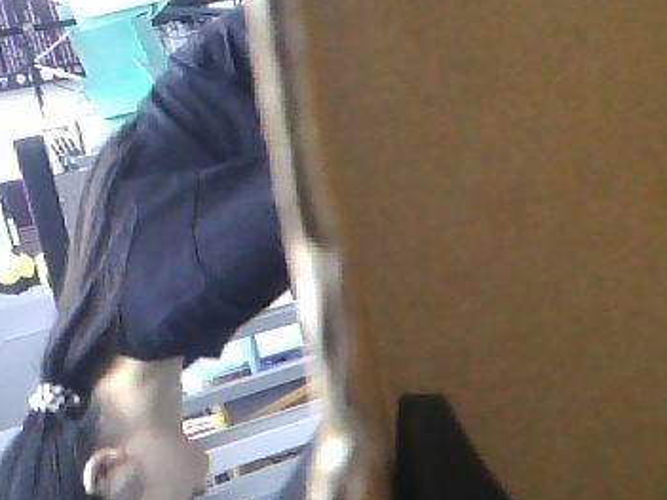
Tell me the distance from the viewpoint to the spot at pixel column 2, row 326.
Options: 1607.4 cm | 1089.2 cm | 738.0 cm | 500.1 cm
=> 500.1 cm
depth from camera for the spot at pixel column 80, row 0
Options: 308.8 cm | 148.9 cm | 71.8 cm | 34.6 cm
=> 308.8 cm
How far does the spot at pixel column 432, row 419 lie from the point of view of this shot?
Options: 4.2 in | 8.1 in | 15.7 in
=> 4.2 in
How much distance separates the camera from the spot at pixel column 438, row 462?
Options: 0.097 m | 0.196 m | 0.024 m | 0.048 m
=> 0.097 m
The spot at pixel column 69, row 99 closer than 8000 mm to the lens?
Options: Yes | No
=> Yes
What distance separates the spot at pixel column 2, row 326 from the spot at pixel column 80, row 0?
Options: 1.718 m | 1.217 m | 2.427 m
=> 2.427 m
